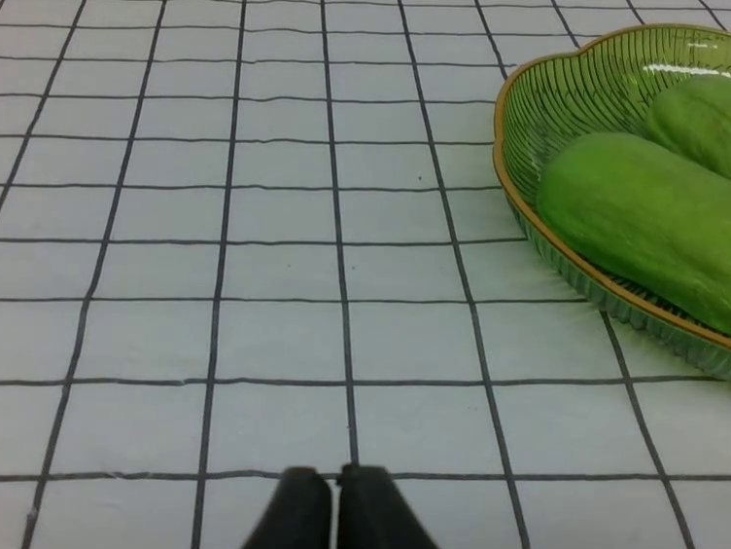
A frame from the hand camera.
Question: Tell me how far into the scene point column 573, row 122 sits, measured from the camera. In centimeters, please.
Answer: 41.6 centimeters

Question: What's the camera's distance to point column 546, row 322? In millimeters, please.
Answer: 329 millimeters

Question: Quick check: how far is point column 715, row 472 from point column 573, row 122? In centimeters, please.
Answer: 19.0 centimeters

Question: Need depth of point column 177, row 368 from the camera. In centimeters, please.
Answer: 29.6 centimeters

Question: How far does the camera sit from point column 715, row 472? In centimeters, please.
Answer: 28.2 centimeters

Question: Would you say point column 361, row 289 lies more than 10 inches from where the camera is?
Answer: yes

